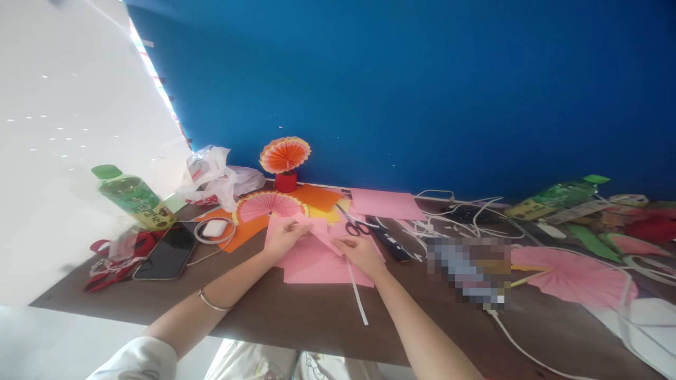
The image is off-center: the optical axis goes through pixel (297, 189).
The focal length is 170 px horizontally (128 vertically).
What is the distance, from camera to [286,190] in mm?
541

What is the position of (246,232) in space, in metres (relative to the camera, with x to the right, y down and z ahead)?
(-0.123, 0.138, 0.404)

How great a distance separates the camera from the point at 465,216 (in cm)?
50.8

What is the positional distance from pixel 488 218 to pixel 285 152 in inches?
26.15

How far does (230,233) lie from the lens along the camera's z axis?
0.40 metres

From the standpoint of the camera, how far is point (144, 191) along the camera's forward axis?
31.8cm

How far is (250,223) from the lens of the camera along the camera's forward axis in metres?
0.43

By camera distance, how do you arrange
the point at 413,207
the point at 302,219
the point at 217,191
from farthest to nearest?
1. the point at 413,207
2. the point at 217,191
3. the point at 302,219

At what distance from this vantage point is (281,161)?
43.7 cm

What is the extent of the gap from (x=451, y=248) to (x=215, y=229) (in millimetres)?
570

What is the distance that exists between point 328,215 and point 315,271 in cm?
18.7

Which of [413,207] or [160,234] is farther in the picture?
[413,207]

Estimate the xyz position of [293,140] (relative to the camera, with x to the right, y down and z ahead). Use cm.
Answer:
(-0.9, -15.7, 40.1)

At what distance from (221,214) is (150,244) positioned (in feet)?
0.53

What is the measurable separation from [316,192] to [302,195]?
5.4 centimetres

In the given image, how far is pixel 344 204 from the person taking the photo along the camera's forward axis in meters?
0.52

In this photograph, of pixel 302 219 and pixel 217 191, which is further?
pixel 217 191

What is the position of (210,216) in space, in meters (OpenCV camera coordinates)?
(-0.229, 0.094, 0.441)

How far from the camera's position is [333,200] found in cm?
52.7

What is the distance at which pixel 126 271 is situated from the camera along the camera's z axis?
0.31m

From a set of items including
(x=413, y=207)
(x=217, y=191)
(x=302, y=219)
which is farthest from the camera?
(x=413, y=207)

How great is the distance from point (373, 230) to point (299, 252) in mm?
212

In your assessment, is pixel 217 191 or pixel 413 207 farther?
pixel 413 207
